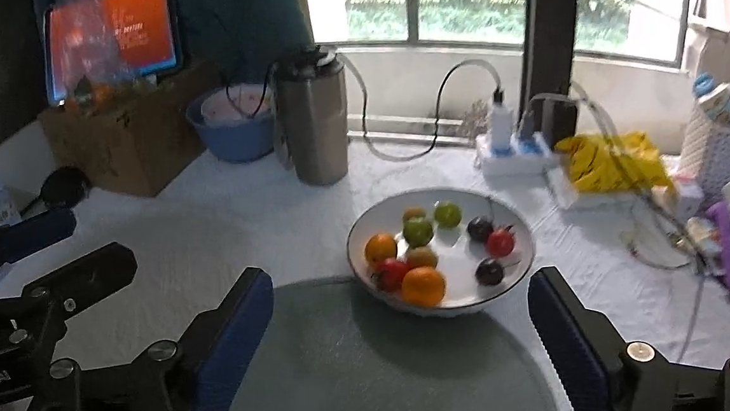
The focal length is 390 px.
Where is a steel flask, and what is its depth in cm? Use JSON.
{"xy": [313, 117], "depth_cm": 45.7}
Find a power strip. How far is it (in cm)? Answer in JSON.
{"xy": [517, 153], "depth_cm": 50.7}
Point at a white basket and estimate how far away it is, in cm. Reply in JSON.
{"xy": [723, 144], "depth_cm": 35.1}
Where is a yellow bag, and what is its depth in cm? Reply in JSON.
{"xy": [615, 156], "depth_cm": 40.4}
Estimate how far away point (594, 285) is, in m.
0.33
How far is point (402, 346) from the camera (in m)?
0.29
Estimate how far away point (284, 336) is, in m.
0.30
